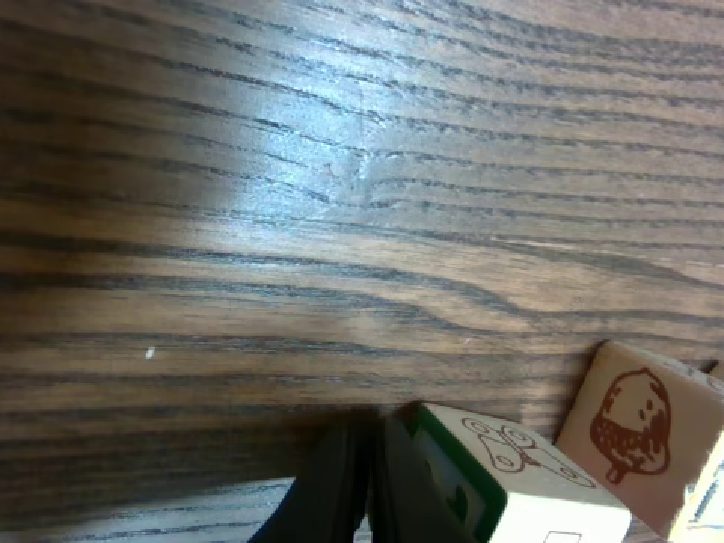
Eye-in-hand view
The spot at pixel [477, 150] appears at a camera distance of 3.5 inches.
Depth comparison of the green-edged end cube at [515, 481] and the acorn-marked cube at [650, 423]: the farther is the acorn-marked cube.
A string stretched from the acorn-marked cube at [650, 423] to the green-edged end cube at [515, 481] would measure 1.6 inches.
Seen from the camera, the spot at pixel [632, 104] lies at a depth of 3.9 inches.
